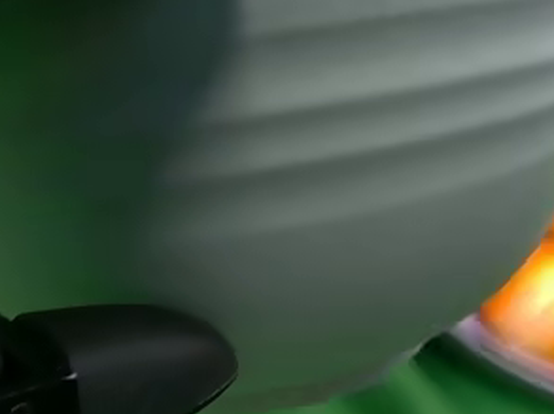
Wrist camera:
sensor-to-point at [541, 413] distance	32.3 centimeters
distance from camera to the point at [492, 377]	33.7 centimeters
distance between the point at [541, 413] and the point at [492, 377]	2.5 centimeters
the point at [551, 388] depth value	32.3 centimeters
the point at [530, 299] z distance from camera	34.4 centimeters
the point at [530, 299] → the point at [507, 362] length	3.3 centimeters
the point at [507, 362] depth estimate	32.8 centimeters
